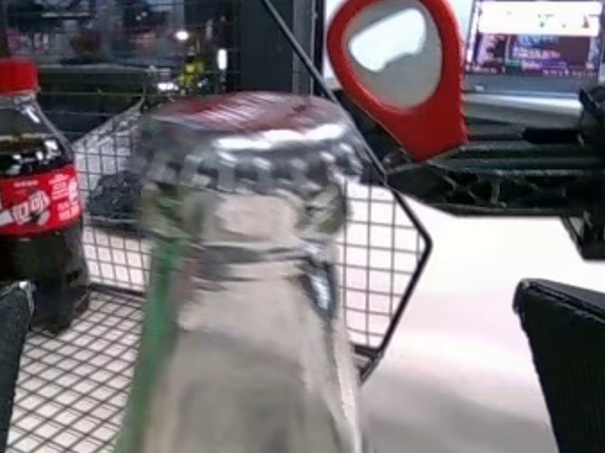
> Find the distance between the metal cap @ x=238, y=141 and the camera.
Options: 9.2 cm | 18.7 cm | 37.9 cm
9.2 cm
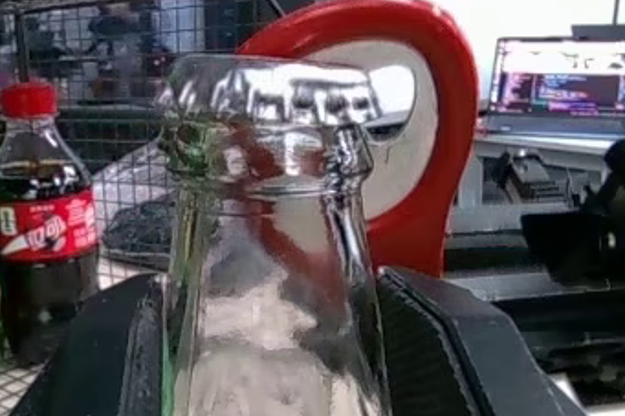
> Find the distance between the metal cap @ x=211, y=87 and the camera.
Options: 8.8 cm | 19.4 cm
8.8 cm
